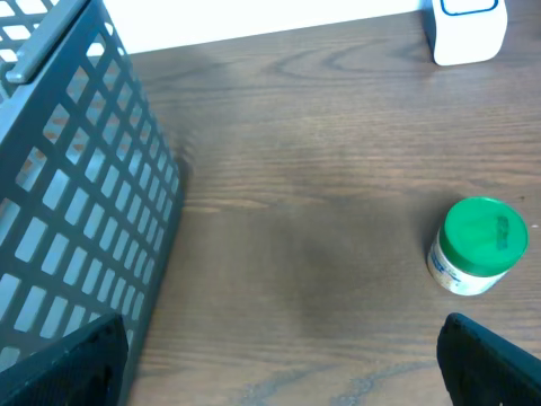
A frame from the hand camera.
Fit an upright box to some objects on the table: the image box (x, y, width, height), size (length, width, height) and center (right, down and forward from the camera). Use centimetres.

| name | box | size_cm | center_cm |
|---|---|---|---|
| small jar with green lid | [427, 197, 102, 98] | [6.5, 6.1, 9.3] | [18.4, 4.6, 33.3] |

